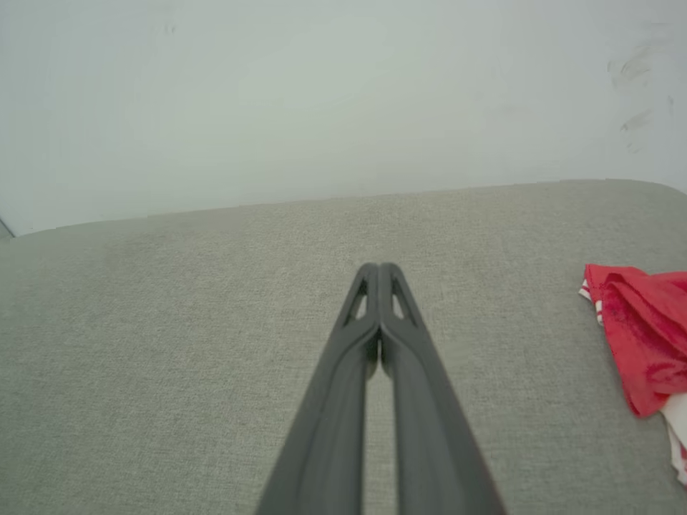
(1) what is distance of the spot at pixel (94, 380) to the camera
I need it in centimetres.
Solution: It's 29.0 centimetres away.
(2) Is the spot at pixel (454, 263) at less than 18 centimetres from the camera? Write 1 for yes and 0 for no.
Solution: 0
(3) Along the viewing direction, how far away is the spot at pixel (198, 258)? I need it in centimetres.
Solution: 41.7 centimetres or so.
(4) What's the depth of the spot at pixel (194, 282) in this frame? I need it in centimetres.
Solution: Estimated at 37.5 centimetres.
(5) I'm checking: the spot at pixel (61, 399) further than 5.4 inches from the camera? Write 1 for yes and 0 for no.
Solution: 1
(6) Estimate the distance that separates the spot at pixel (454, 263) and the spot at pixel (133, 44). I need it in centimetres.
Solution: That's roughly 66.8 centimetres.
